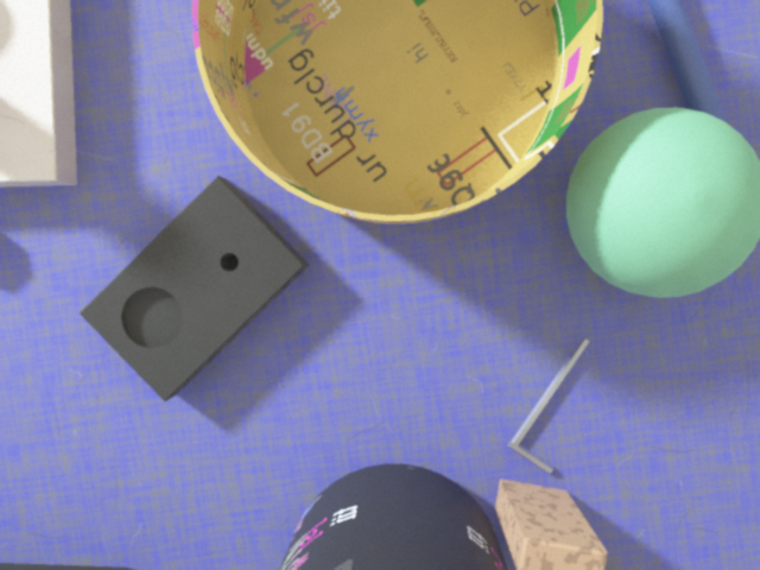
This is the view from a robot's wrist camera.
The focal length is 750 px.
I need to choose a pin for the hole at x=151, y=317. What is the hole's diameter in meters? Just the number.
0.021
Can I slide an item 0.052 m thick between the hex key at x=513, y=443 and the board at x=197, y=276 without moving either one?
yes
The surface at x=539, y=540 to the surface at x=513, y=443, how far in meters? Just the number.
0.054
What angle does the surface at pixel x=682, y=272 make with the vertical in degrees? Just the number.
42
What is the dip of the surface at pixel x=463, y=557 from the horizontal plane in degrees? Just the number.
90
